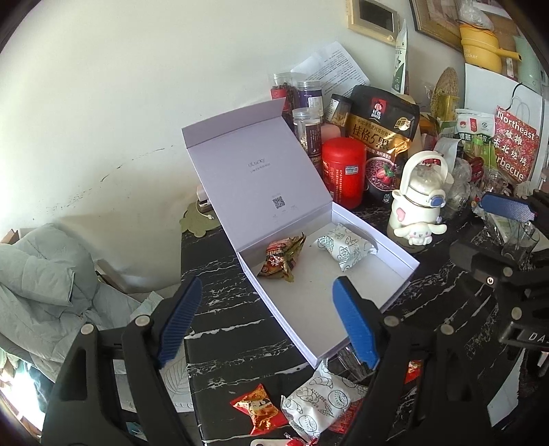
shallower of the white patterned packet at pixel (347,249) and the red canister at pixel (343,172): white patterned packet
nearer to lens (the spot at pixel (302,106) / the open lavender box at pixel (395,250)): open lavender box at pixel (395,250)
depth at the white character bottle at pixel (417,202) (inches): 11.2
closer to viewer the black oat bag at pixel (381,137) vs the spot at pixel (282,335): spot at pixel (282,335)
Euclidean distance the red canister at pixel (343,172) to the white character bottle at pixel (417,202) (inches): 6.9
